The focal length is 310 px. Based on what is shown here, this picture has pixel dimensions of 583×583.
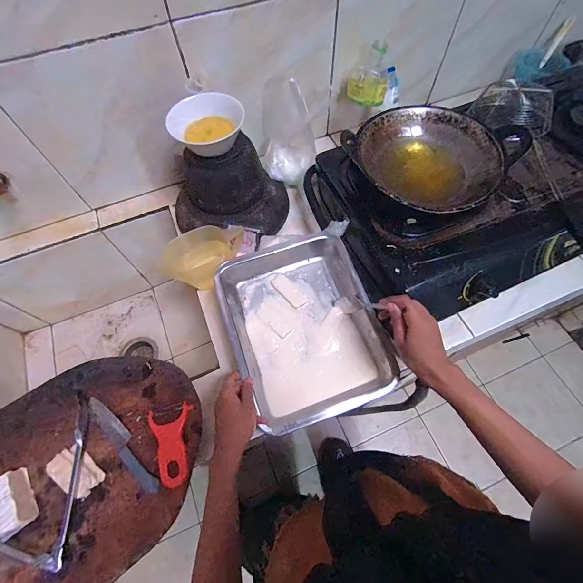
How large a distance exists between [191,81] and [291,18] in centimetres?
21.1

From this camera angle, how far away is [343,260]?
1.854 ft

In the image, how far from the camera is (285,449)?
1.17 meters

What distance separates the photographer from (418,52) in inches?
27.79

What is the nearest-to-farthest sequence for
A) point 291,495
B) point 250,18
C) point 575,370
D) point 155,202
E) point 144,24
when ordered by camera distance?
point 144,24 → point 250,18 → point 155,202 → point 291,495 → point 575,370

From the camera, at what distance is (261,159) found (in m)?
0.70

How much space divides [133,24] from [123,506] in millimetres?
715

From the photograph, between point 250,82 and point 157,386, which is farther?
point 250,82

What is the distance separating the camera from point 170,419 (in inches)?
19.09

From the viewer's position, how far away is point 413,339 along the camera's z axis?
42.1cm

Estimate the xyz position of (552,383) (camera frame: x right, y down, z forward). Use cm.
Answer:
(103.0, 36.3, 123.4)

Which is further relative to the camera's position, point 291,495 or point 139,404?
point 291,495

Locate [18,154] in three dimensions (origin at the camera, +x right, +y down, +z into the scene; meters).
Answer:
(-0.496, -0.249, 0.567)

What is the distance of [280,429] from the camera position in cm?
46.3

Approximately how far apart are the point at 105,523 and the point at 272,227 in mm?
556

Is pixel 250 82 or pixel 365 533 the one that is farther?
pixel 250 82

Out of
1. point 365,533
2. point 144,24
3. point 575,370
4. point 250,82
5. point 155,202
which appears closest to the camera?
point 365,533

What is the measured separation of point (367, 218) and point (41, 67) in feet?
1.86

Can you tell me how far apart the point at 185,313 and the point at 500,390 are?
126.5 centimetres

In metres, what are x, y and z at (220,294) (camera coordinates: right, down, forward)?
(-0.124, 0.005, 0.543)

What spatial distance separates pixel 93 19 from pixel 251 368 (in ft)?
1.89

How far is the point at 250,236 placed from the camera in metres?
0.62

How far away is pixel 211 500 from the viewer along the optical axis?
369mm
